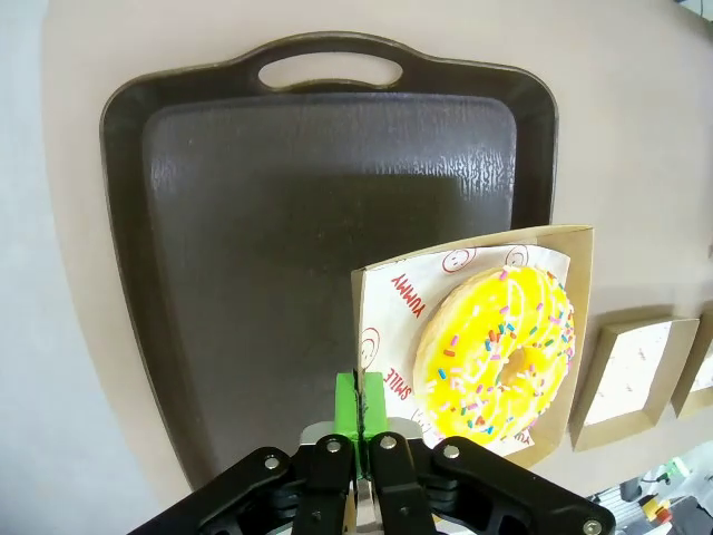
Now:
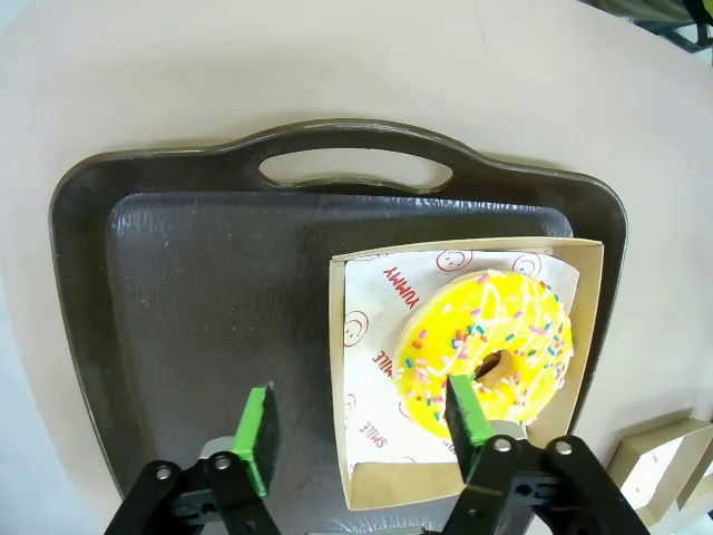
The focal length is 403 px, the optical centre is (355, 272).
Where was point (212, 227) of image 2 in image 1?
[224, 126]
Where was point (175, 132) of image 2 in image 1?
[193, 60]
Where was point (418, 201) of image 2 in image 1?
[378, 95]
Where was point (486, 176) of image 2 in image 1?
[429, 69]
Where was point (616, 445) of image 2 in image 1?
[597, 332]
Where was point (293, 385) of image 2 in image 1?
[292, 253]
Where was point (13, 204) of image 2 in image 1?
[59, 132]
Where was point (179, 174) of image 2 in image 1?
[198, 86]
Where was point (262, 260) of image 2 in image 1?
[263, 148]
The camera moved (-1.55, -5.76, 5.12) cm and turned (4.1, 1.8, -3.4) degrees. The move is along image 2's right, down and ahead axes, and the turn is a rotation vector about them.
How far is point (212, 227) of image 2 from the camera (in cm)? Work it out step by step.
Same point in image 1: (224, 126)
Lens distortion: too large to triangulate
Depth by eye: about 18.4 cm
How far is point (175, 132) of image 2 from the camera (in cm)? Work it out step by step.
Same point in image 1: (193, 60)
Lens distortion: too large to triangulate
Depth by eye: about 17.2 cm
